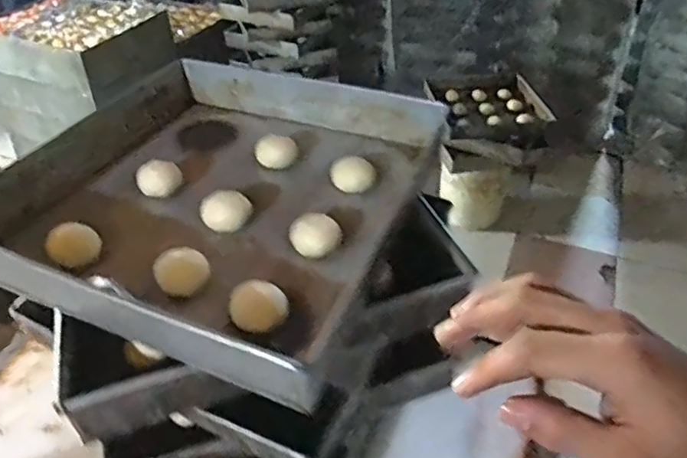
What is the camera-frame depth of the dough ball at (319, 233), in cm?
61.4
